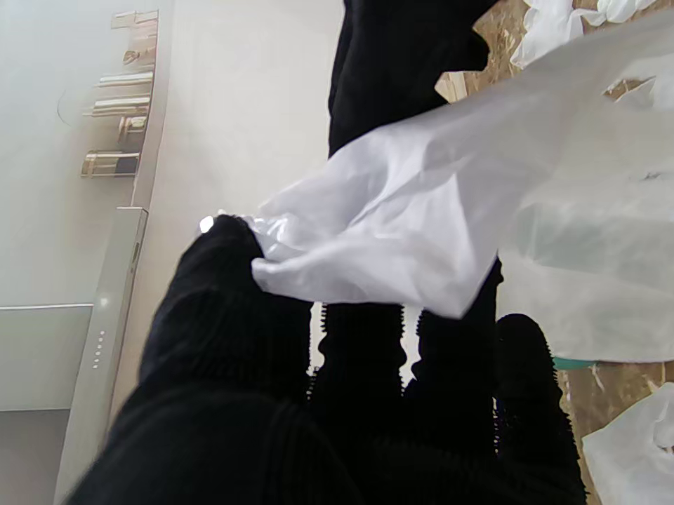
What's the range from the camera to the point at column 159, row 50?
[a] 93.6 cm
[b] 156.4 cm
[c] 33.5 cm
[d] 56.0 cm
a

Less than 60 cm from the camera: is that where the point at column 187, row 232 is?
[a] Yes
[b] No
b

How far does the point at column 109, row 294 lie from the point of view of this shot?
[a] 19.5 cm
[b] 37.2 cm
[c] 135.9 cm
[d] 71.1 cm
d

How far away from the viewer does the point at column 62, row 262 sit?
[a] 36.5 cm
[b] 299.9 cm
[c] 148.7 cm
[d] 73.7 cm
d

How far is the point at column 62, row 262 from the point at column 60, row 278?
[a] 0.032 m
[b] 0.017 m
a

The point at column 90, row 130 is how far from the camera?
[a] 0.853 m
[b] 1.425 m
a

